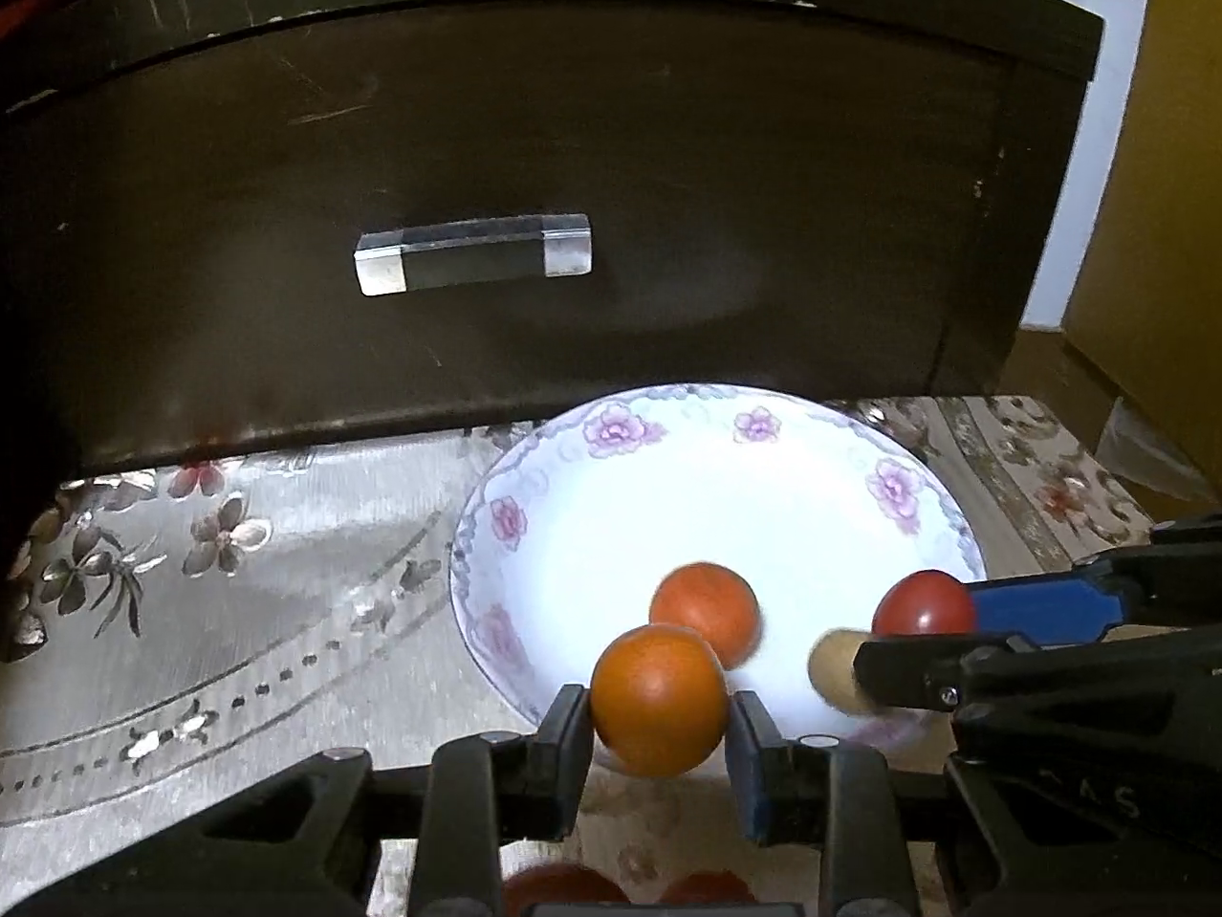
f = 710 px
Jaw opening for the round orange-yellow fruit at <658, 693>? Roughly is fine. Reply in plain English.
The real width of the round orange-yellow fruit at <658, 693> is roughly 3 centimeters.
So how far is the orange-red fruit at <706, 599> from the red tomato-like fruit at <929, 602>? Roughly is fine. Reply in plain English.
The Euclidean distance from the orange-red fruit at <706, 599> to the red tomato-like fruit at <929, 602> measures 7 centimeters.
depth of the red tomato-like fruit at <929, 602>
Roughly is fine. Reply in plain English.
The red tomato-like fruit at <929, 602> appears at a camera distance of 17 centimeters.
